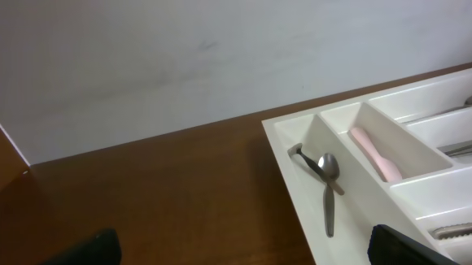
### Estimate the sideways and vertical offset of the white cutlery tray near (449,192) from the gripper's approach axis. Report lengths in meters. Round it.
right: 0.21; down: 0.09

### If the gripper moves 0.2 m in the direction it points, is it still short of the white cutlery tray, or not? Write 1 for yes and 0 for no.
0

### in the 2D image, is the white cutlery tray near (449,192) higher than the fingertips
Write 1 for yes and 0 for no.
1

